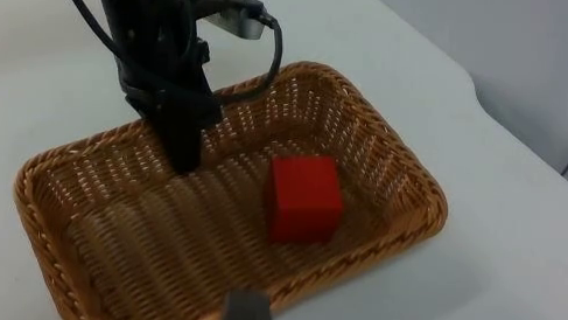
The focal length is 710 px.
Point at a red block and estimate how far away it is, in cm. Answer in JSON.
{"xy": [302, 187], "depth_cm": 55.4}
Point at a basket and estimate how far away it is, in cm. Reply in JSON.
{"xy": [141, 245], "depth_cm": 57.2}
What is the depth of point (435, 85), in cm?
75.5
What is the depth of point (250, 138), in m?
0.64
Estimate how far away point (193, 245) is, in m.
0.58
